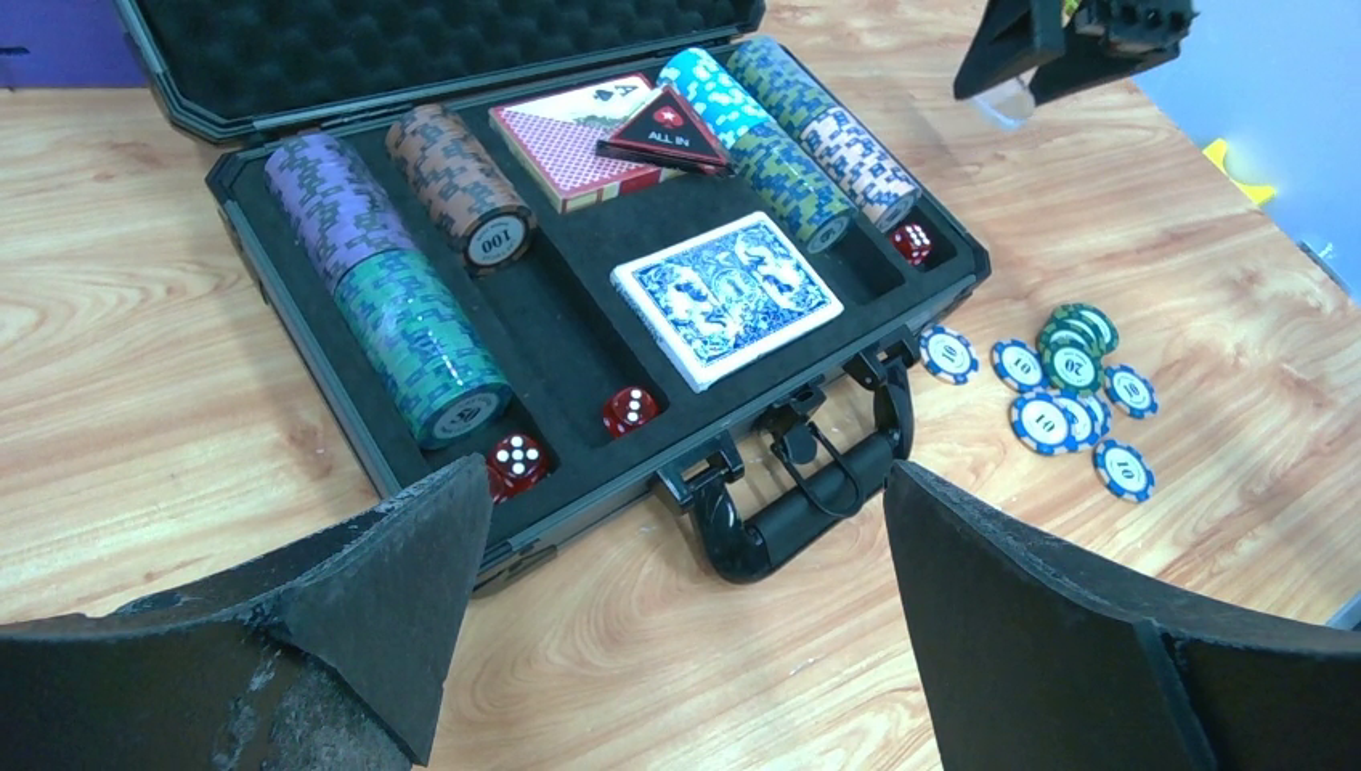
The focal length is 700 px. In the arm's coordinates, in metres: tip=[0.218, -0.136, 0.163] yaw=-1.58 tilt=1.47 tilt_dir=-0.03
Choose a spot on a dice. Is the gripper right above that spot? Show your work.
Dice: pixel (631, 408)
Spot straight below the gripper: (589, 642)
Error right in the image: about 0.003 m
Error up in the image: about 0.081 m
Image right, in the arm's axes = (cos(yaw), sin(yaw)) = (cos(-1.58), sin(-1.58)) = (-0.009, -1.000)
Image up, in the arm's axes = (-sin(yaw), cos(yaw)) = (1.000, -0.009)
Move = error right * image right + error up * image up = 0.003 * (-0.009, -1.000) + 0.081 * (1.000, -0.009) = (0.081, -0.004) m
Target = tip + move = (0.218, -0.136) + (0.081, -0.004) = (0.299, -0.140) m
Distance to move = sqrt(0.081^2 + (-0.004)^2) = 0.081 m
Lined up (within 0.02 m)? 0.081 >= 0.02, so no
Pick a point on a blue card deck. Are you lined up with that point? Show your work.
Blue card deck: pixel (729, 296)
Spot straight below the gripper: (589, 642)
Error right in the image: about 0.042 m
Error up in the image: about 0.137 m
Image right, in the arm's axes = (cos(yaw), sin(yaw)) = (cos(-1.58), sin(-1.58)) = (-0.009, -1.000)
Image up, in the arm's axes = (-sin(yaw), cos(yaw)) = (1.000, -0.009)
Move = error right * image right + error up * image up = 0.042 * (-0.009, -1.000) + 0.137 * (1.000, -0.009) = (0.137, -0.043) m
Target = tip + move = (0.218, -0.136) + (0.137, -0.043) = (0.355, -0.179) m
Distance to move = sqrt(0.137^2 + (-0.043)^2) = 0.144 m
Lined up (within 0.02 m)? 0.144 >= 0.02, so no
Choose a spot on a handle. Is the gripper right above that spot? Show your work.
Handle: pixel (753, 545)
Spot straight below the gripper: (589, 642)
Error right in the image: about 0.063 m
Error up in the image: about 0.039 m
Image right, in the arm's axes = (cos(yaw), sin(yaw)) = (cos(-1.58), sin(-1.58)) = (-0.009, -1.000)
Image up, in the arm's axes = (-sin(yaw), cos(yaw)) = (1.000, -0.009)
Move = error right * image right + error up * image up = 0.063 * (-0.009, -1.000) + 0.039 * (1.000, -0.009) = (0.038, -0.063) m
Target = tip + move = (0.218, -0.136) + (0.038, -0.063) = (0.256, -0.199) m
Distance to move = sqrt(0.038^2 + (-0.063)^2) = 0.074 m
Lined up (within 0.02 m)? 0.074 >= 0.02, so no
